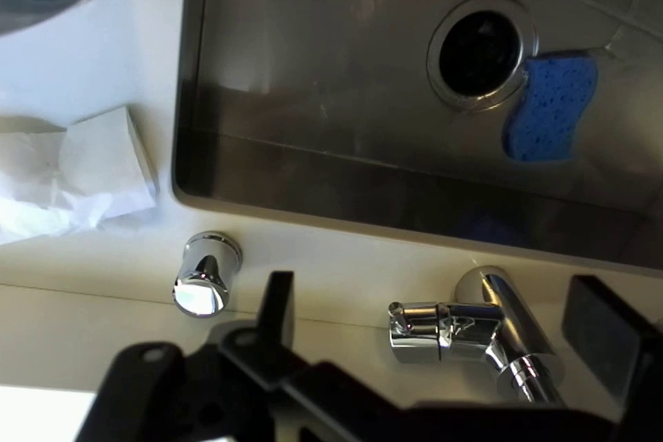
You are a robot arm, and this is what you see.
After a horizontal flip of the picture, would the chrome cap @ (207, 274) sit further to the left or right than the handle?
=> Right
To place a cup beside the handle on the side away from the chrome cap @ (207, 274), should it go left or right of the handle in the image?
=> Right
